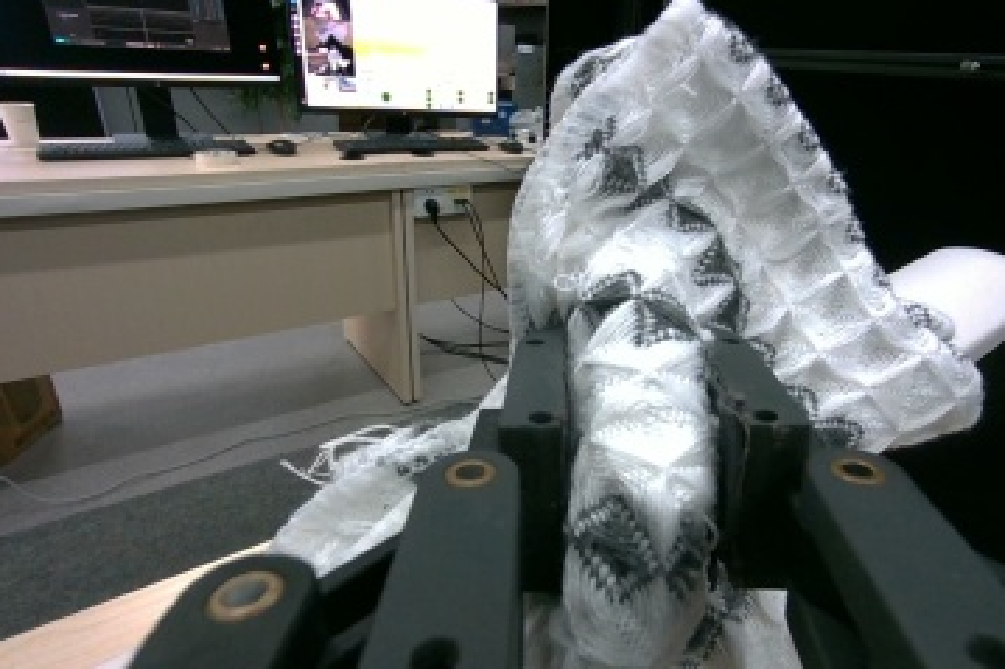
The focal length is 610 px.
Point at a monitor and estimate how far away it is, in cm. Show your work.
Position in the image: (396, 54)
Edge pixels: (295, 64), (496, 64)
Size in the image = 496 - 295 = 201 px
Physical size ~ 58.4 cm
Distance from the camera = focal length * physical size / size in the image = 610 * 58.4 / 201 = 177.2 cm
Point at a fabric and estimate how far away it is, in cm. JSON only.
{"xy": [687, 230], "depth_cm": 11.5}
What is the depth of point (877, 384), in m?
0.12
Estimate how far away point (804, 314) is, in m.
0.13
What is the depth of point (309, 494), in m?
1.49
